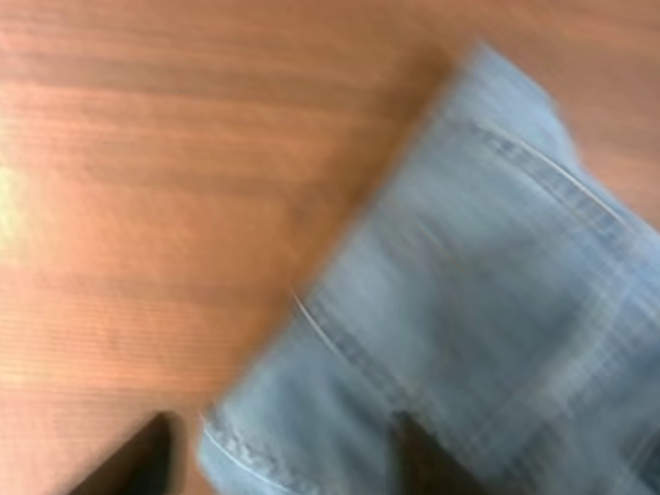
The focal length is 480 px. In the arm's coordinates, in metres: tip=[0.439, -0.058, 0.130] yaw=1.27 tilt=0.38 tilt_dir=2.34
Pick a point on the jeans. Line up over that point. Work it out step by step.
Jeans: pixel (521, 337)
Going straight down, the gripper lands at: (231, 297)
Offset right in the picture ≈ 0.152 m
Offset up in the picture ≈ -0.022 m
Picture right, in the arm's axes = (cos(yaw), sin(yaw)) = (cos(1.27), sin(1.27)) = (0.296, 0.955)
Picture up, in the arm's axes = (-sin(yaw), cos(yaw)) = (-0.955, 0.296)
Move = offset right × picture right + offset up × picture up = 0.152 × (0.296, 0.955) + (-0.022) × (-0.955, 0.296) = (0.066, 0.139) m
Goal = tip + move = (0.439, -0.058) + (0.066, 0.139) = (0.505, 0.081) m
Distance to move = √(0.066² + 0.139²) = 0.154 m
Lined up before moving (within 0.02 m)? 0.154 ≥ 0.02, so no
